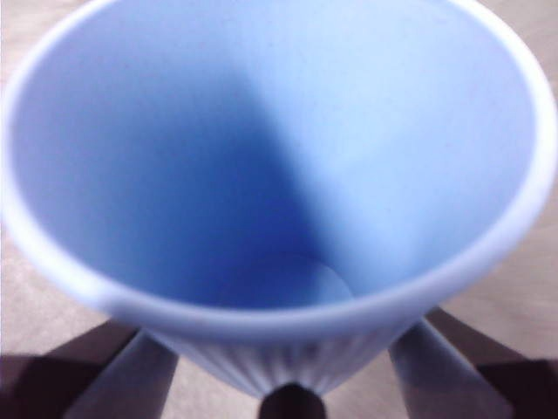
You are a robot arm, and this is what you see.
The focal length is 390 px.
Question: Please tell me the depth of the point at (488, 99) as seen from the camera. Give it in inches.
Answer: That's 2.9 in.

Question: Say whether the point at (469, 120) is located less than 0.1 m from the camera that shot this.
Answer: Yes

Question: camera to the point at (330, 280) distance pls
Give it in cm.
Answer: About 16.0 cm.

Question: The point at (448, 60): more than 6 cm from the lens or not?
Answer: Yes

